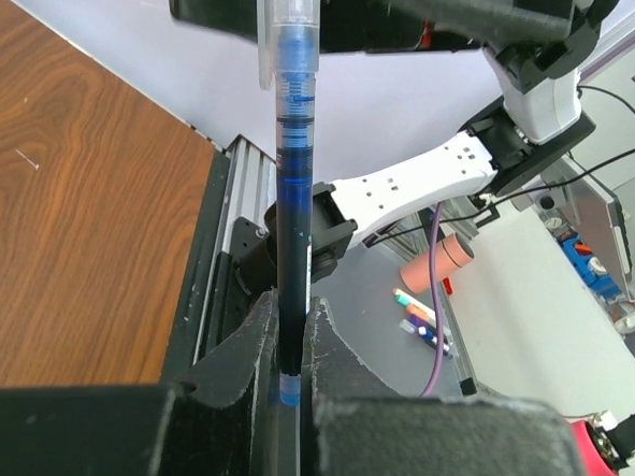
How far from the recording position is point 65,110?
0.454 m

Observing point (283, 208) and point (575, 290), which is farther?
point (575, 290)

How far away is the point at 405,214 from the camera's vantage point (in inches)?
18.19

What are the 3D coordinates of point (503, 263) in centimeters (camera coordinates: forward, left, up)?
(267.2, -119.1, -16.5)

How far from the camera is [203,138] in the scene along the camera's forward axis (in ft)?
2.075

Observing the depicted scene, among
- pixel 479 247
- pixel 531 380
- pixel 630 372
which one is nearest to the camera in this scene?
pixel 630 372

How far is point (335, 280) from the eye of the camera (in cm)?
65.0

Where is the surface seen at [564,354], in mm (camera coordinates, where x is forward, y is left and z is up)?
(2157, -1285, -603)

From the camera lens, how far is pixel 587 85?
0.603 metres

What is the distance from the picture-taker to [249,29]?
0.133 m

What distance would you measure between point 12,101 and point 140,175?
0.448 feet

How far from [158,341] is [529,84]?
1.196 ft

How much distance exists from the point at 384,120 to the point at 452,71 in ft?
0.420

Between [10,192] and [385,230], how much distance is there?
59.3cm

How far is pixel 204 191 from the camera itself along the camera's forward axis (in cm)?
55.5

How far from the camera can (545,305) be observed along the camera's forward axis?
2.353 metres

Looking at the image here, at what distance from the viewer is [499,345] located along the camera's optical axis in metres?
2.421

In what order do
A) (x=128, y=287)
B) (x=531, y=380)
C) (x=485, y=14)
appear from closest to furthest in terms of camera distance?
(x=485, y=14) → (x=128, y=287) → (x=531, y=380)

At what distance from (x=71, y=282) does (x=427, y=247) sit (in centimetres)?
87.6

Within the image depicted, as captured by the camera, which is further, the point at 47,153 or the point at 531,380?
the point at 531,380

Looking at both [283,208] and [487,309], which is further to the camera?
[487,309]

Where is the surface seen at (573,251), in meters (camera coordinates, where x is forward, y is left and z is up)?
(2.449, -1.510, -0.082)

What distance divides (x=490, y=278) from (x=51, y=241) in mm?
2697
